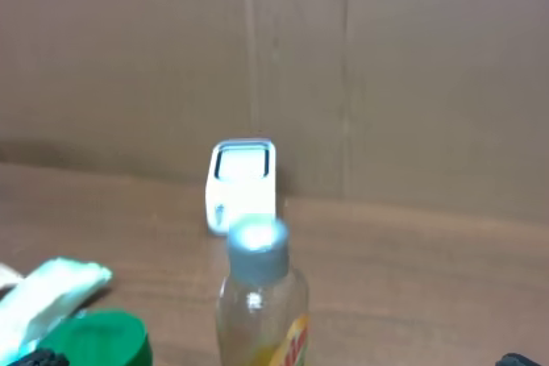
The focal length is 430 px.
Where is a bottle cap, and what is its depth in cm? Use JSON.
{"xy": [258, 236], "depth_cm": 20.8}
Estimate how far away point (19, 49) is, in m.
0.787
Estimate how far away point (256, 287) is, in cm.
21.0
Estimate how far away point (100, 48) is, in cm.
71.4
